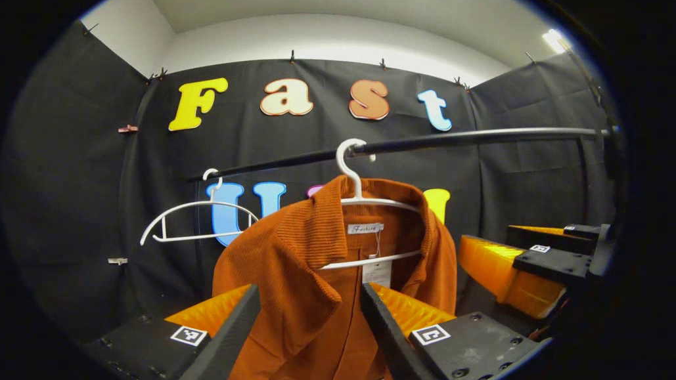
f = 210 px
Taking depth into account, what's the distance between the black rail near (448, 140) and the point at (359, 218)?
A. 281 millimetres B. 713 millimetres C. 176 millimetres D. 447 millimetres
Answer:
C.
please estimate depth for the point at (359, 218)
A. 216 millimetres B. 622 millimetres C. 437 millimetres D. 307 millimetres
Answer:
D.
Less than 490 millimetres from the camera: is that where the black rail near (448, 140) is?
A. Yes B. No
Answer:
A.
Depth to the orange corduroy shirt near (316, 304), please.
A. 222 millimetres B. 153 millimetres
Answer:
A.
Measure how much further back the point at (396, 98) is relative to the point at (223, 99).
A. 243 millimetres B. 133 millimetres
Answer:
B.
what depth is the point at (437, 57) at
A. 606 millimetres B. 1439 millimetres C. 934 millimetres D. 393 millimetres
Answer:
B.
